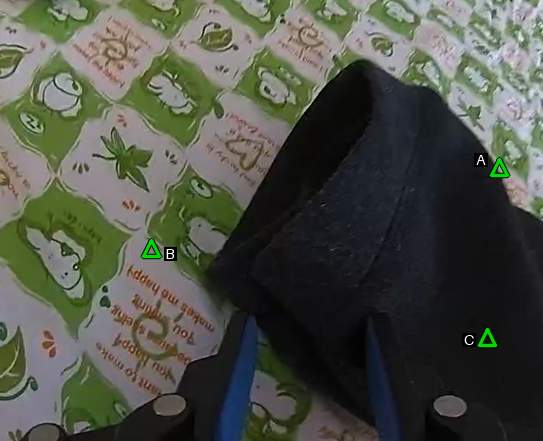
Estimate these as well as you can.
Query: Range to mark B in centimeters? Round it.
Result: 15 cm
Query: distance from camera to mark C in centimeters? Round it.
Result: 14 cm
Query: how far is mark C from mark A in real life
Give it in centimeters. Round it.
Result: 16 cm
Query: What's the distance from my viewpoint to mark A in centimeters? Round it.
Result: 26 cm
